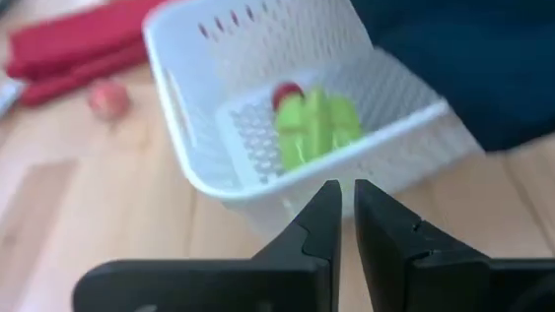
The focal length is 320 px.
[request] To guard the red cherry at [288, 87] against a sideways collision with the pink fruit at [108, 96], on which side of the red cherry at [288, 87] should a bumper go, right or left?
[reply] left
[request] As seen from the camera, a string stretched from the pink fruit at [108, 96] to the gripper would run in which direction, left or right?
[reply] right
